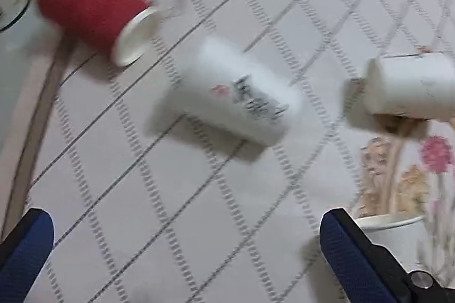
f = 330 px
What is the longest measurement of the plain white cup at (224, 87) (millimeters)? Tell me briefly.
Roughly 91 mm.

The plain white cup at (224, 87) — how wide is it in reality (millimeters)? Tell me briefly.
That'd be about 60 mm.

Estimate depth: the plain white cup at (224, 87). In millimeters, please. Tell me briefly.
245 mm.

